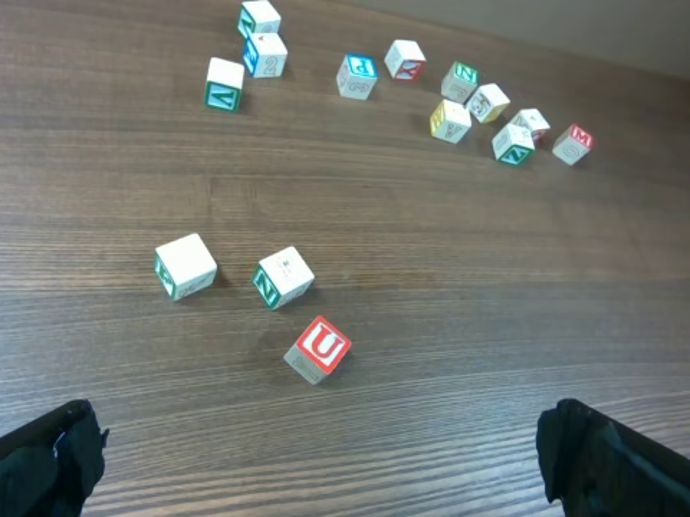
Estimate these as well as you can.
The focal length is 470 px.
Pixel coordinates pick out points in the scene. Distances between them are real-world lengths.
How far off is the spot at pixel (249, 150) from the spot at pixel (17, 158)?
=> 17 centimetres
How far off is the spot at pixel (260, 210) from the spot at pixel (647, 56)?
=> 75 centimetres
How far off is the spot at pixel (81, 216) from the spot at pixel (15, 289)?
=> 7 centimetres
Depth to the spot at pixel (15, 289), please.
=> 28 centimetres
